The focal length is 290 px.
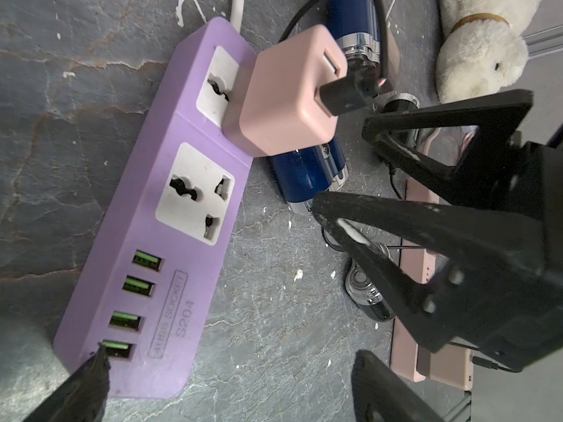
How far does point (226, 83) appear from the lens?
0.453 feet

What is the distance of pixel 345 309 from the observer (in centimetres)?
29.3

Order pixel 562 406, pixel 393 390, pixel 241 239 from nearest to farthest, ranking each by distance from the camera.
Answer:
1. pixel 393 390
2. pixel 241 239
3. pixel 562 406

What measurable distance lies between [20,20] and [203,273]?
0.392 ft

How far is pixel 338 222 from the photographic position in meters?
0.160

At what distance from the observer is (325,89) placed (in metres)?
0.111

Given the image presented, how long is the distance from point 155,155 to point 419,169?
0.564 feet

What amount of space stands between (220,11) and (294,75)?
0.098 m

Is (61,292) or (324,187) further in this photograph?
(324,187)

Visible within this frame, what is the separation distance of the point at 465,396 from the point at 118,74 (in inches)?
32.37

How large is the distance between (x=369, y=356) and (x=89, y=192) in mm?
122

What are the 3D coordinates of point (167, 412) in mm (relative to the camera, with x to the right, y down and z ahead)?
(-60, 99, 146)

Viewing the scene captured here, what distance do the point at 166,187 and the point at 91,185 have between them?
0.037 meters

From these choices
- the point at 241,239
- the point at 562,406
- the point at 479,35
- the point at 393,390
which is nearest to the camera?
the point at 393,390

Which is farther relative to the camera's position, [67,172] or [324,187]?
[324,187]

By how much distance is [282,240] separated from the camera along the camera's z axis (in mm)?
219

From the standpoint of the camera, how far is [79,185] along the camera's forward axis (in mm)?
112

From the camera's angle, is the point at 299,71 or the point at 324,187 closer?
the point at 299,71

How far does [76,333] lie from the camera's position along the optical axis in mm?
94

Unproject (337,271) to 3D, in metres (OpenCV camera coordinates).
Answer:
(0.048, 0.051, 0.282)

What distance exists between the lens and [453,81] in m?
0.473

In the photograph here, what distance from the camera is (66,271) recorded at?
0.355 ft

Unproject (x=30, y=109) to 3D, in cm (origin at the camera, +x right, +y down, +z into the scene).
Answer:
(-9.8, -3.7, 9.8)
